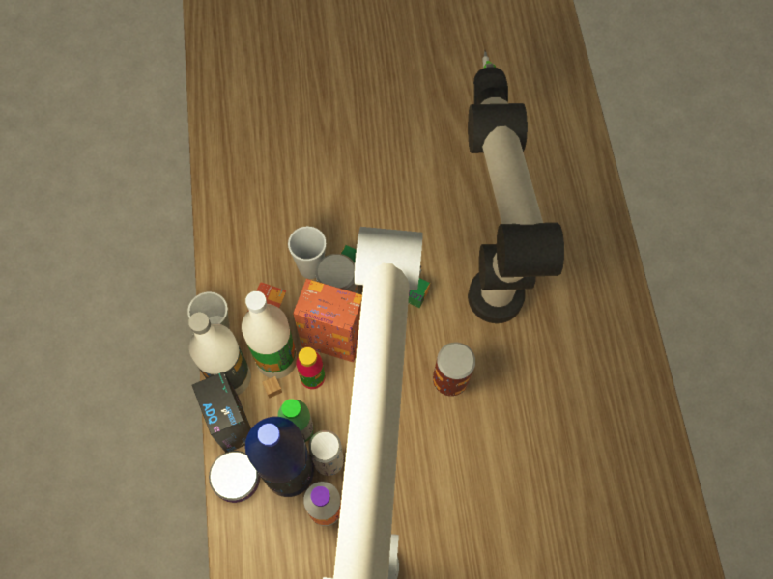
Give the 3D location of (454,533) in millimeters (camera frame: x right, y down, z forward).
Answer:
(117, 419, 1445)

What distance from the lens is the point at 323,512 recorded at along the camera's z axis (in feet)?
4.389

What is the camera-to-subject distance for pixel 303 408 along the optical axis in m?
1.394

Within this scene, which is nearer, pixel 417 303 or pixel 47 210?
pixel 417 303

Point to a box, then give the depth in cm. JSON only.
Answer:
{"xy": [222, 411], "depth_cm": 135.9}

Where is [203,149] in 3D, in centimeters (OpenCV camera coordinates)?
(-37.5, -28.8, 172.2)

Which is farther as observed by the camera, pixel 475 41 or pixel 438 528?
pixel 475 41

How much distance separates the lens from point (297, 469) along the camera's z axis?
128.7 cm

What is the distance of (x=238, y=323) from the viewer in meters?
1.581

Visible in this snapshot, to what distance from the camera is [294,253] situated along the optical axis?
1.565m

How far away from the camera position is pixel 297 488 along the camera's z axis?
1410 mm

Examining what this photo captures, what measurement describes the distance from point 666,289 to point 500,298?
1128 millimetres

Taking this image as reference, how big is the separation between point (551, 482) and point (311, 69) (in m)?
0.981

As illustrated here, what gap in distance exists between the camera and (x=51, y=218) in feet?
8.294

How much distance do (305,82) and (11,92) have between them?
1.387m

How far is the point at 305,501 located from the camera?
135.0 cm

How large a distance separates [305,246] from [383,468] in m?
0.701

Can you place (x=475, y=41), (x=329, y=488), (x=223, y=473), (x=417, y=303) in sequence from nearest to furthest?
1. (x=329, y=488)
2. (x=223, y=473)
3. (x=417, y=303)
4. (x=475, y=41)
